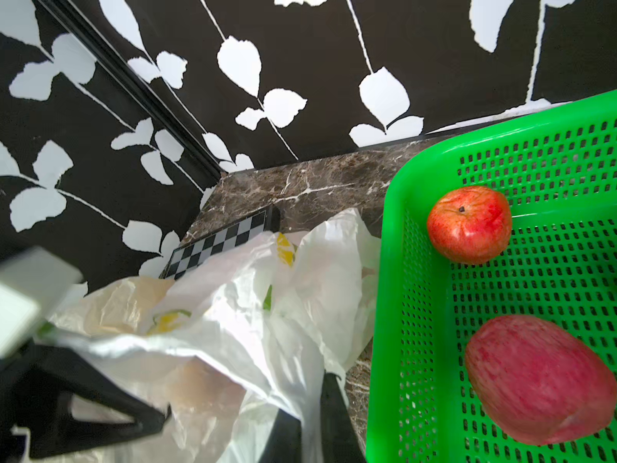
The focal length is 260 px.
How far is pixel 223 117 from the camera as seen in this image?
62.4cm

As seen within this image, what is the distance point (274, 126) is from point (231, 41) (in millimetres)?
163

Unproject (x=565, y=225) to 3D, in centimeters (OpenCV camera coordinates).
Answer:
(25.5, -0.5, 25.7)

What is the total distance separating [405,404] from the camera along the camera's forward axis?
18.0cm

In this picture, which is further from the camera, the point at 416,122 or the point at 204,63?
the point at 204,63

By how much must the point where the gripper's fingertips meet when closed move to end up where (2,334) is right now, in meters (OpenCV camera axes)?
(-0.124, -0.016, 0.007)

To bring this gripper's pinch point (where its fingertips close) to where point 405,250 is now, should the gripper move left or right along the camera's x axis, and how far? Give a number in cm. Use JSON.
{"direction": "right", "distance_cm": 8.5}

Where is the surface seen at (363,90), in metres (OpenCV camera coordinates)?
(0.095, -0.224, 0.450)

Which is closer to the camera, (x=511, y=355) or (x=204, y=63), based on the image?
(x=511, y=355)

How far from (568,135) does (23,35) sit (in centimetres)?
84.9

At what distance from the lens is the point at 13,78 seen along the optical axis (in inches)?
19.07

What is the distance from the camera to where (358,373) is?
0.281m

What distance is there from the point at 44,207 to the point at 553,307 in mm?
801

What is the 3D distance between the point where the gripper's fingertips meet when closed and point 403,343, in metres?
0.131

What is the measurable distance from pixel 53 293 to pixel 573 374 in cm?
26.9

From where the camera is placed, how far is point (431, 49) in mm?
369

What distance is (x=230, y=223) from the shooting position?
0.543 metres

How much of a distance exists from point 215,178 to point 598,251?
807mm

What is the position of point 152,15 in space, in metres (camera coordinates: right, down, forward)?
(-0.286, -0.368, 0.483)

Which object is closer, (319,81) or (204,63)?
(319,81)

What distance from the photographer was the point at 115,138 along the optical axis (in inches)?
23.89

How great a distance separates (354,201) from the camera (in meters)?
0.430

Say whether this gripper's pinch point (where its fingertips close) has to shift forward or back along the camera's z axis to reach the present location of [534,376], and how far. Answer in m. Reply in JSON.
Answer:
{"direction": "forward", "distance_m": 0.060}

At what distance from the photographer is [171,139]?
0.706 meters

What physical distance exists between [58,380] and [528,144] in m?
0.391

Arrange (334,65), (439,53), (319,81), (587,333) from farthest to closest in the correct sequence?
(319,81) → (334,65) → (439,53) → (587,333)

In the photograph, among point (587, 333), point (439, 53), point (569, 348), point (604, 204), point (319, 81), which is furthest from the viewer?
point (319, 81)
